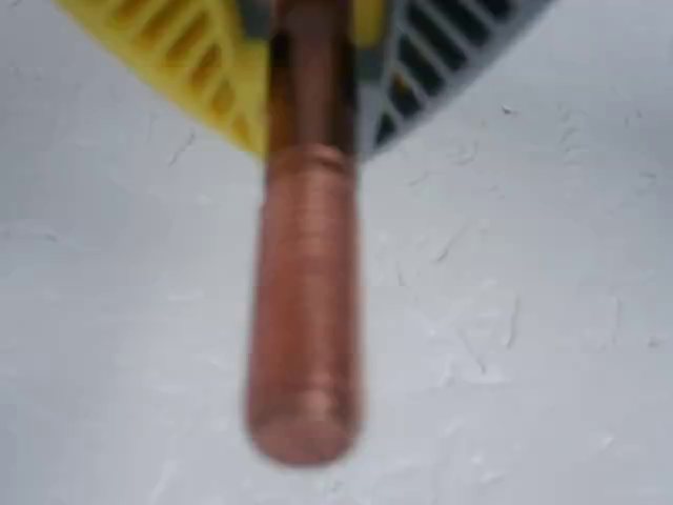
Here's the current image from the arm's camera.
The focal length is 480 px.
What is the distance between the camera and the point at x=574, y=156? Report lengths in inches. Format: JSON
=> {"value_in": 7.7}
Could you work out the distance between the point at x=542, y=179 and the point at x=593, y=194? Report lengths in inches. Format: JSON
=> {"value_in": 1.0}
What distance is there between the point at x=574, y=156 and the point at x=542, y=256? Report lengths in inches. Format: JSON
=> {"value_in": 1.8}
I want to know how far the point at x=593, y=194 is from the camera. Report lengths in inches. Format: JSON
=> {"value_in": 8.0}
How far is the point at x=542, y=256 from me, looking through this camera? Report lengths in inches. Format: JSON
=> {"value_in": 8.4}
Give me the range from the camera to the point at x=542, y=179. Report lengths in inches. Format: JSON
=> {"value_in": 7.8}
